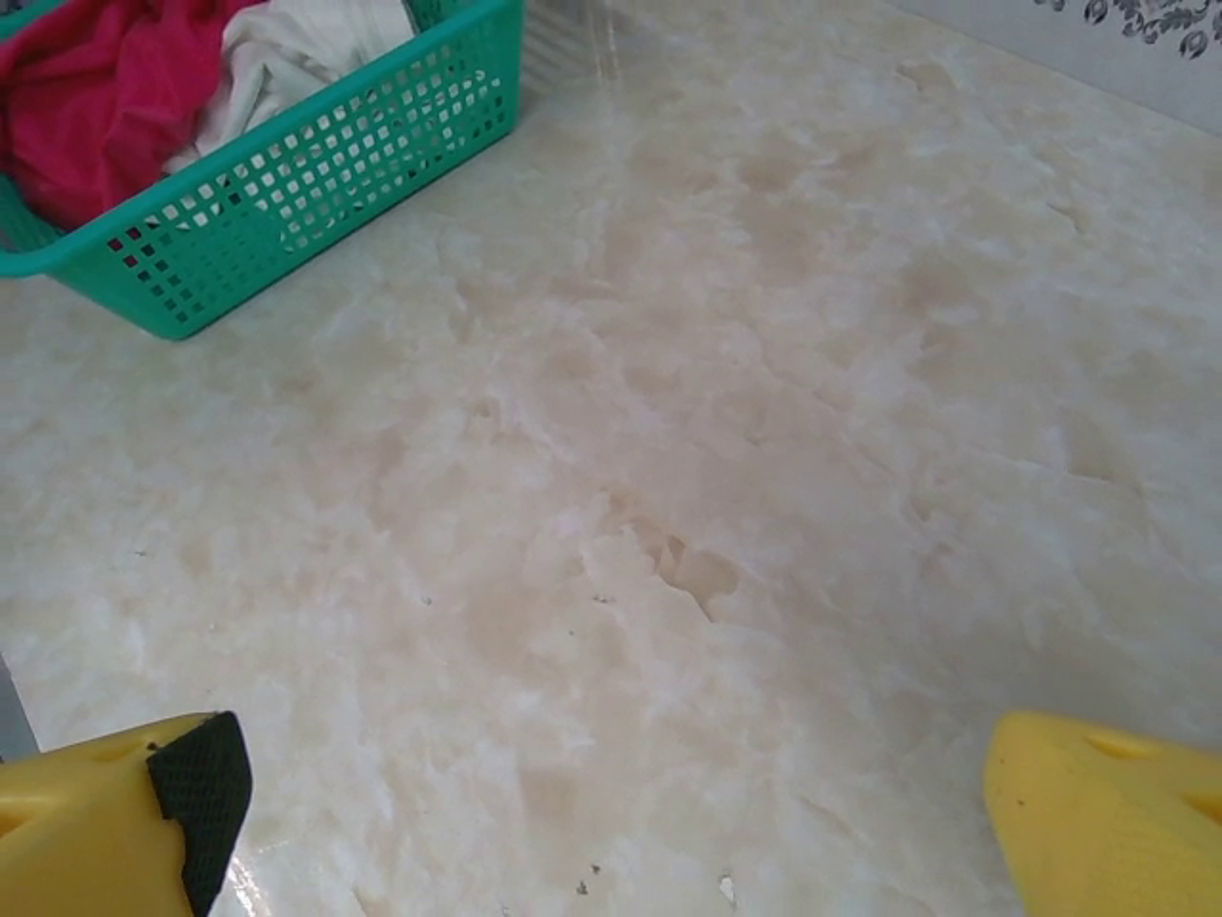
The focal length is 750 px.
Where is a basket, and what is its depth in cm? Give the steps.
Location: (172, 258)
Endpoints: (50, 274), (519, 74)
Span in pixels = √((519 - 50)² + (274 - 74)²) = 510 px
Actual span ≈ 29.7 cm
Distance from the camera = focal length · actual span / span in pixels = 750 · 29.7 / 510 = 43.7 cm
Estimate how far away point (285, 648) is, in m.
0.352
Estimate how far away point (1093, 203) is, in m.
0.435
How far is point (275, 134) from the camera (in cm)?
38.7
